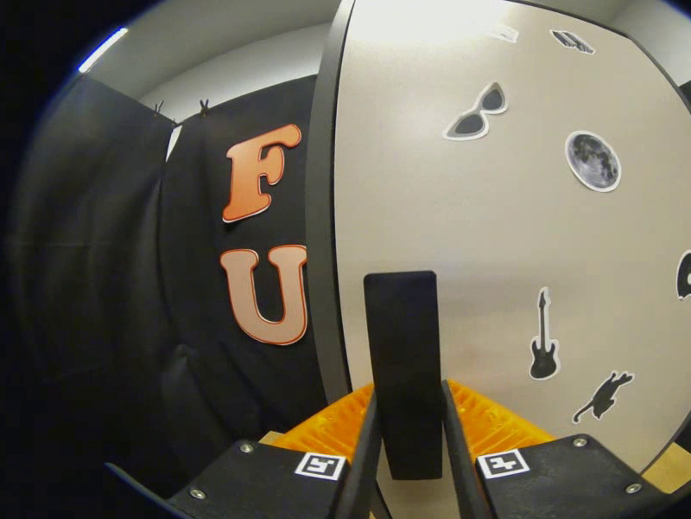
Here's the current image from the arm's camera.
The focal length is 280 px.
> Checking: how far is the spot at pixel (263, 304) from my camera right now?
73 centimetres
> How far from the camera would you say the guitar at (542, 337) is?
13 centimetres
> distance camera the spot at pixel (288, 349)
72 centimetres
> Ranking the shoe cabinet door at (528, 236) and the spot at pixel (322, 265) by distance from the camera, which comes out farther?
the spot at pixel (322, 265)
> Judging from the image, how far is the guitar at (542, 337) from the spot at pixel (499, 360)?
3 centimetres
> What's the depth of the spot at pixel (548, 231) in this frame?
13 centimetres
